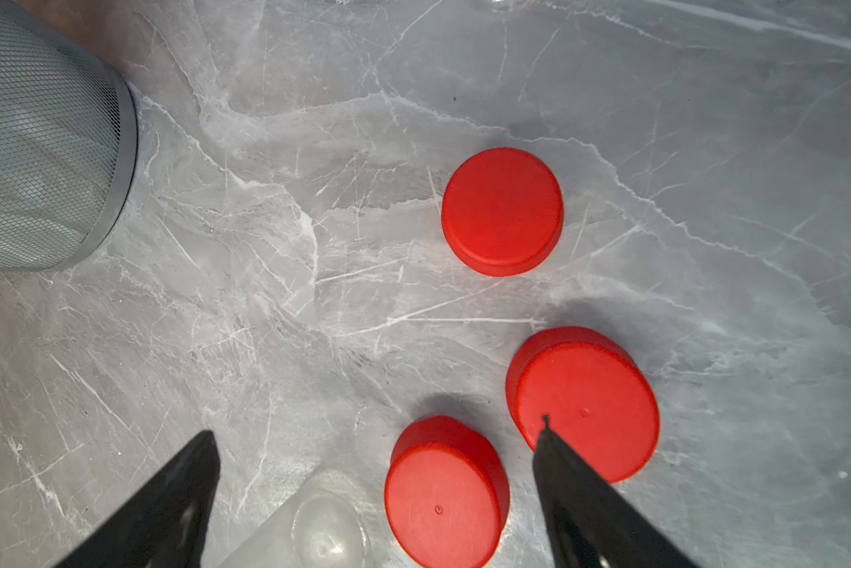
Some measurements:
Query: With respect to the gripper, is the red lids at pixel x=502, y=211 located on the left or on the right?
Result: right
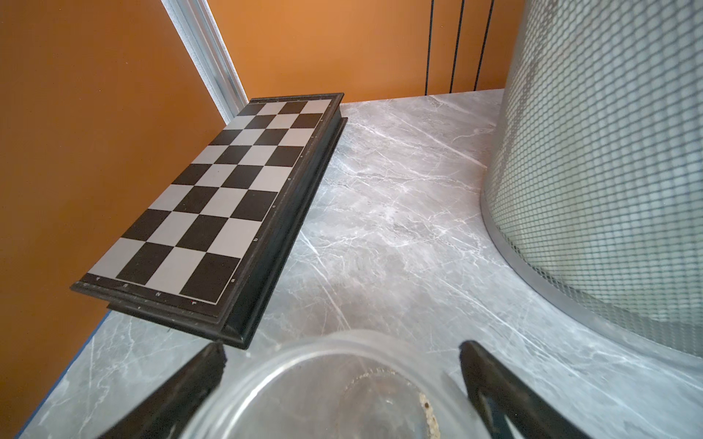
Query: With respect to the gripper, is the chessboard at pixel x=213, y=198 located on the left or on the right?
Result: left
